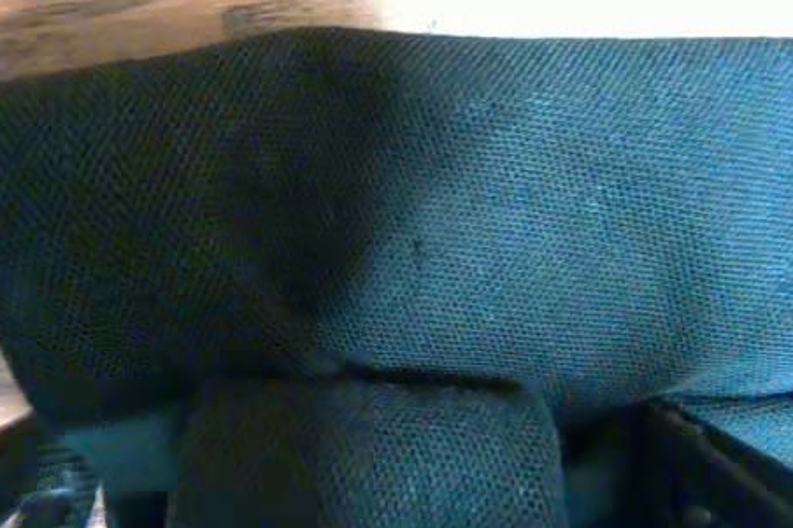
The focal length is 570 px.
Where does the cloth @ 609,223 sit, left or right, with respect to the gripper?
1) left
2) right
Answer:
2
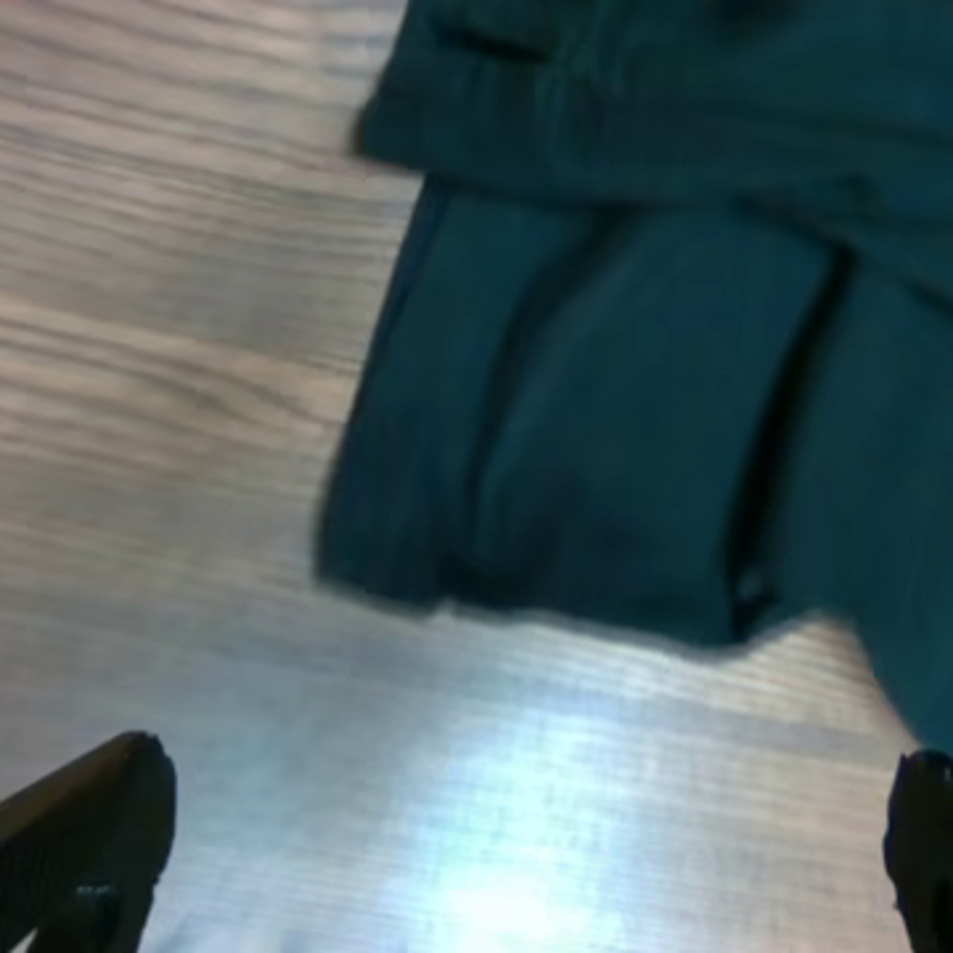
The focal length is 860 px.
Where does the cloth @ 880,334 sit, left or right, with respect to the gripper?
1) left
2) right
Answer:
2
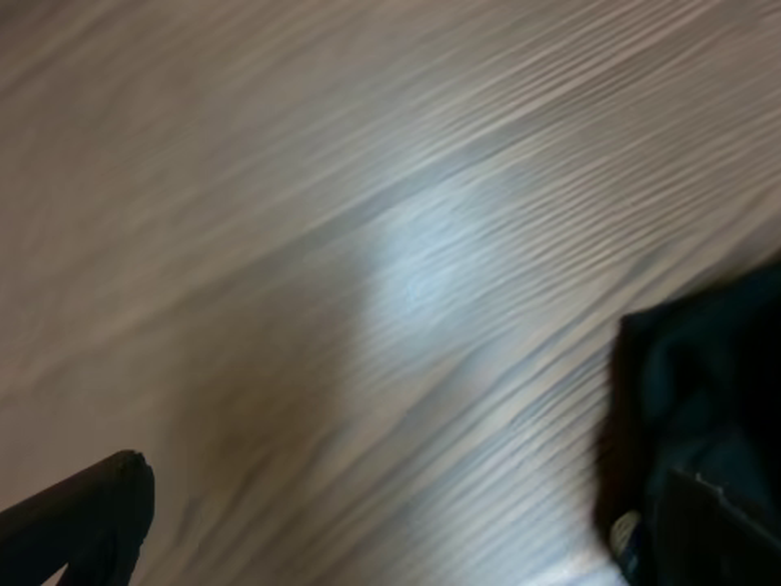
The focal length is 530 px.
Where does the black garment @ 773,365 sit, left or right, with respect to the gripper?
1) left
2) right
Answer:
2
